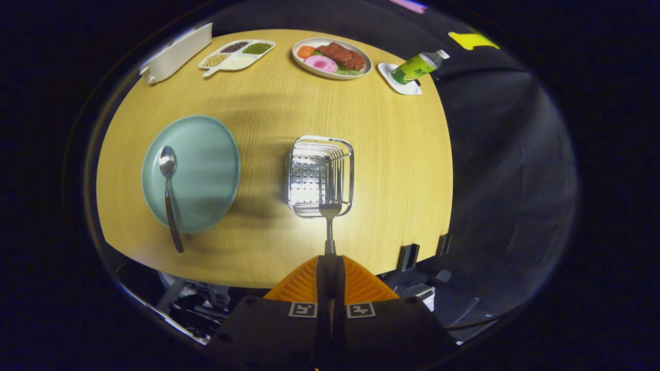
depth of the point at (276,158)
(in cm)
26.1 centimeters.
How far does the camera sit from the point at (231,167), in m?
0.228 meters.
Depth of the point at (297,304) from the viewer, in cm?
6.5 centimeters.
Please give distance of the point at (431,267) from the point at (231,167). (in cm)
109.2 centimeters.
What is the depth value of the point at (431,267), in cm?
79.8 centimeters.
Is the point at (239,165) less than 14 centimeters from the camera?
Nope.
